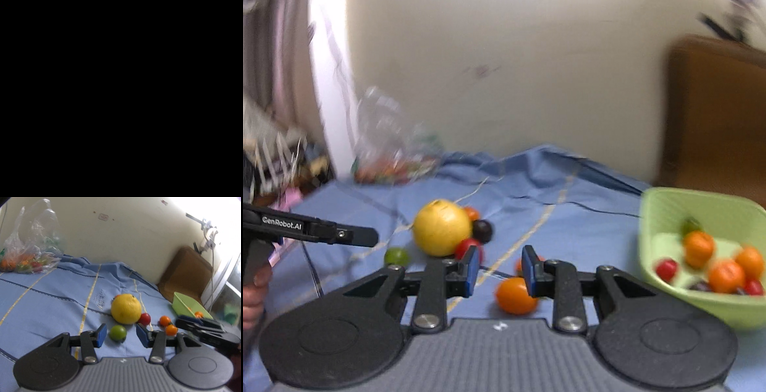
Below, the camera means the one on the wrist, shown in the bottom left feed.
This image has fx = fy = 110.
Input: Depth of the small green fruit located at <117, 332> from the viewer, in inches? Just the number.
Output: 7.3
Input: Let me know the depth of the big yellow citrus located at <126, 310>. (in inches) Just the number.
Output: 8.3
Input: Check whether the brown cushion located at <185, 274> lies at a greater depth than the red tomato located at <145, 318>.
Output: yes
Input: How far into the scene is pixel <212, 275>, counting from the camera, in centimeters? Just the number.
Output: 55.9
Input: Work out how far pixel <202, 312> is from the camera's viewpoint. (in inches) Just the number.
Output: 15.9
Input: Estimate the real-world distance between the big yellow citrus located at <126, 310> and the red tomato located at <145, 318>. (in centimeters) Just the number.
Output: 6.0
